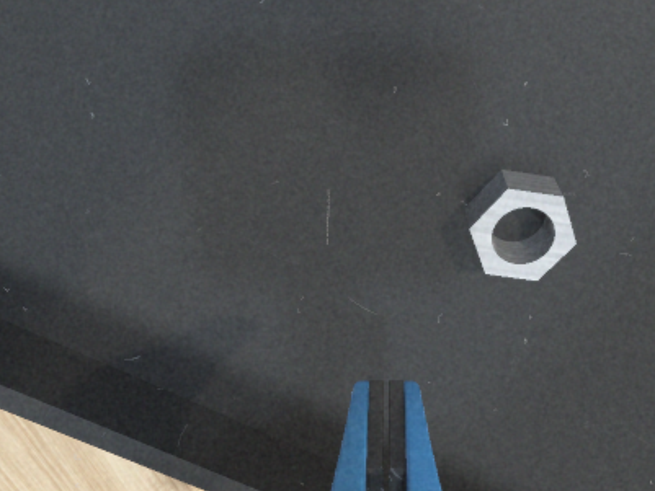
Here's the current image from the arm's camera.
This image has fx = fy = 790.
### The tray at (312, 240) on the left side of the tool? Answer yes or no.
yes

### How should I move, left or right, to get my gripper in line with the nut at (531, 248)?
right

### Would moving the gripper 1 inch in its pointing direction leave it still before the nut at (531, 248)? Answer yes or no.
yes

